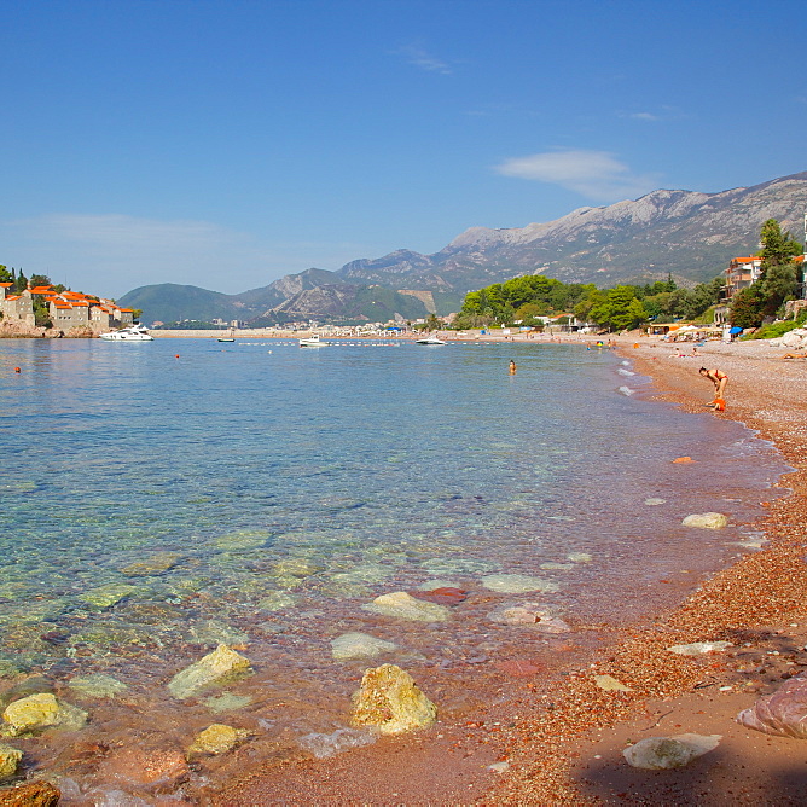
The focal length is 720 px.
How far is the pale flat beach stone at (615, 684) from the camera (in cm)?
589.1
